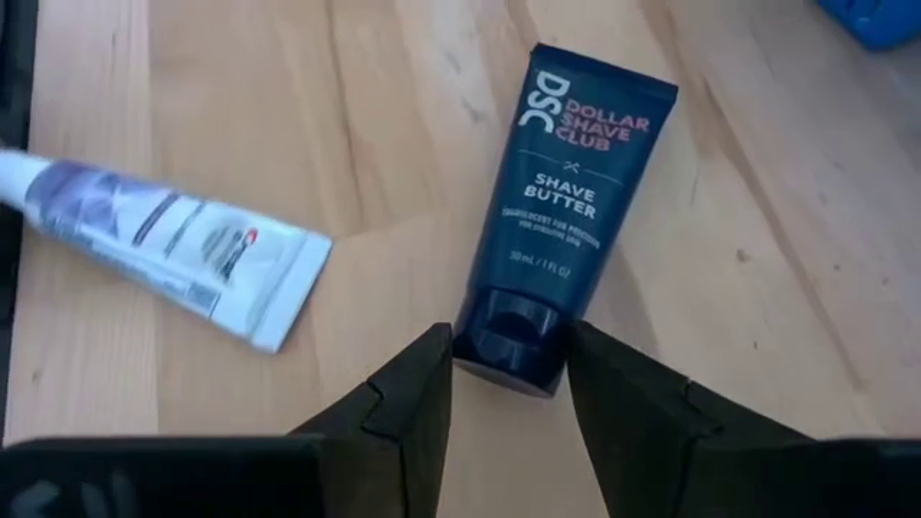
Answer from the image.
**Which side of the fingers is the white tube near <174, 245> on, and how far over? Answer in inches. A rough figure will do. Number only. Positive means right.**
-4

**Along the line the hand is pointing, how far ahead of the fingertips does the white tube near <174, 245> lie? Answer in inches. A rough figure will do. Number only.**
1

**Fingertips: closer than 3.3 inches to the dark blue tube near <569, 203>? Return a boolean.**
true

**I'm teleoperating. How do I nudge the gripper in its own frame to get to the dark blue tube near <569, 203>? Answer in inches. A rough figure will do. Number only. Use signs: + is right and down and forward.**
[1, -1, 1]

